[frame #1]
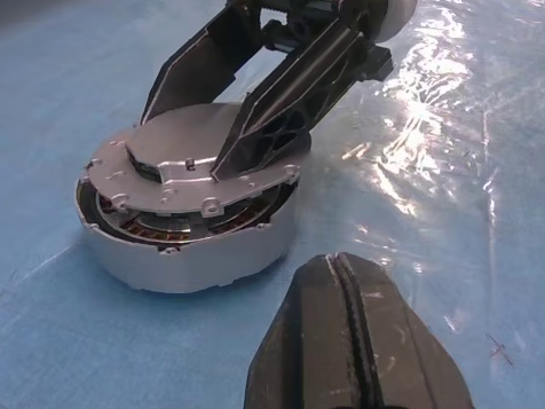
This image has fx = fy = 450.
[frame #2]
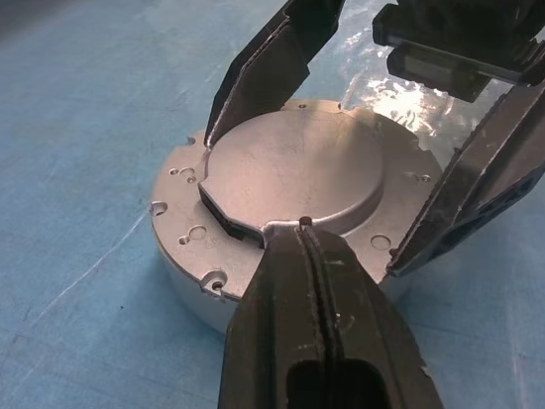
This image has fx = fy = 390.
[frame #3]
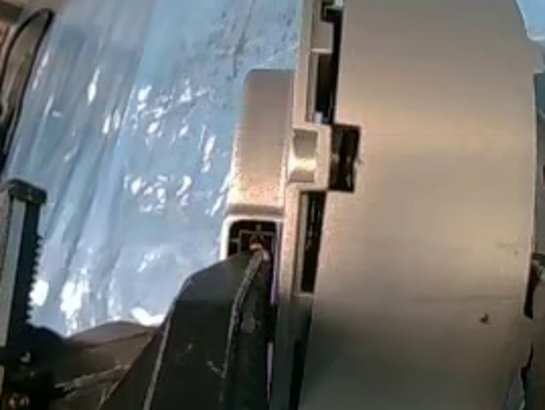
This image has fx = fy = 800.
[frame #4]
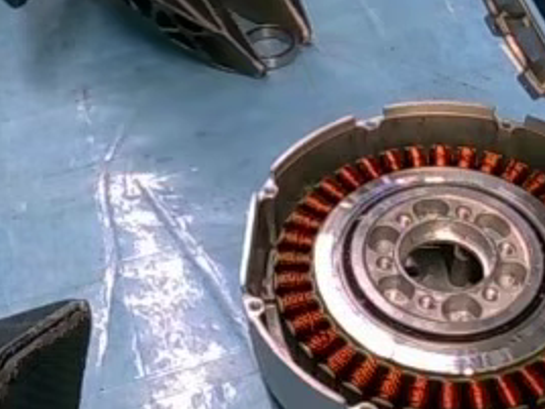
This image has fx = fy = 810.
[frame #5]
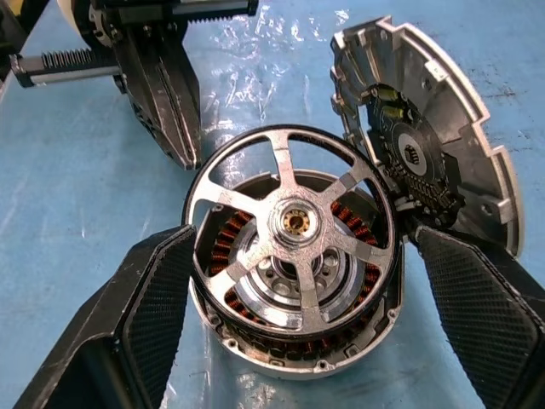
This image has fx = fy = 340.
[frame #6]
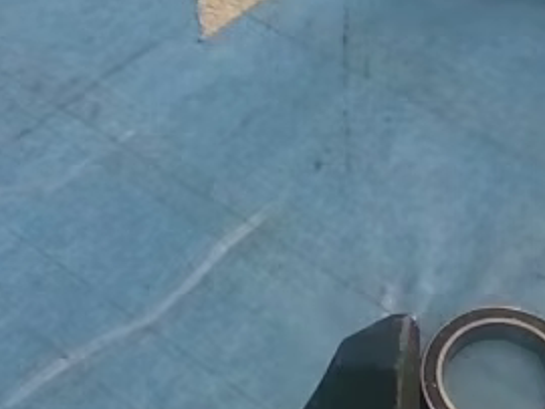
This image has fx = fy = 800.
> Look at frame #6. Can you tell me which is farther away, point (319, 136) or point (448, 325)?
Point (319, 136)
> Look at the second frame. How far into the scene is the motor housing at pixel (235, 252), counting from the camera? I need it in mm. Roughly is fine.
106 mm
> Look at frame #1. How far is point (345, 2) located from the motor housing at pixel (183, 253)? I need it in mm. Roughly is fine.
109 mm
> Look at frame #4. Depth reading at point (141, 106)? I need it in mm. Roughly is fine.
264 mm
